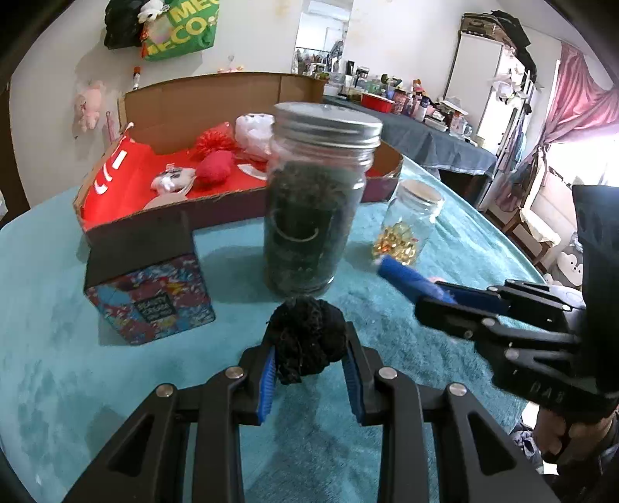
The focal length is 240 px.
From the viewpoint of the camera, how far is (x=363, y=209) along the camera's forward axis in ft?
0.916

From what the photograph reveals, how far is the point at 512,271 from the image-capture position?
0.810 ft

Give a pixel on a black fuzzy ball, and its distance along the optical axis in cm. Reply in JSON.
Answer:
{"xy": [308, 339], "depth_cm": 10.0}

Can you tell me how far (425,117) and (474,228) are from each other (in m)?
1.184

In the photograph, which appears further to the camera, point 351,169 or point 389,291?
point 389,291

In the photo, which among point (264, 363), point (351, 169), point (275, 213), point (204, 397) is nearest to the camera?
point (204, 397)

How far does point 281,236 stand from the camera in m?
0.137

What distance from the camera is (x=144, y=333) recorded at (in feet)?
0.401

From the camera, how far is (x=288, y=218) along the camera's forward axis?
0.126 meters

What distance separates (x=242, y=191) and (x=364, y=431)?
0.202 m

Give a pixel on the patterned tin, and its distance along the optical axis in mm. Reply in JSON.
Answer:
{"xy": [151, 298], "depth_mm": 108}

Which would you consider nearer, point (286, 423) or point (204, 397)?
point (204, 397)

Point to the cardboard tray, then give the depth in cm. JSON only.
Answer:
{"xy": [226, 210], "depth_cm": 20.5}

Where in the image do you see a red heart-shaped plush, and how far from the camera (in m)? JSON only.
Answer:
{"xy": [215, 166], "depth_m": 0.244}

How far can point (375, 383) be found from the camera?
0.075 meters

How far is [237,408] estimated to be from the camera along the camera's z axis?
2.58 inches

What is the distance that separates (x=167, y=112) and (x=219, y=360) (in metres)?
0.397

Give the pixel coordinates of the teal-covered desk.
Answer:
[116,387]

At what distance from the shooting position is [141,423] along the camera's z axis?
0.156ft

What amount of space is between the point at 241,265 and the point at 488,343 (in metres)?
0.180

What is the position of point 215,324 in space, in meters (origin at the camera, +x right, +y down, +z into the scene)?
(-0.064, 0.038, 0.150)

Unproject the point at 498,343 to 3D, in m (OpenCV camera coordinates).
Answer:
(0.091, 0.036, 0.083)
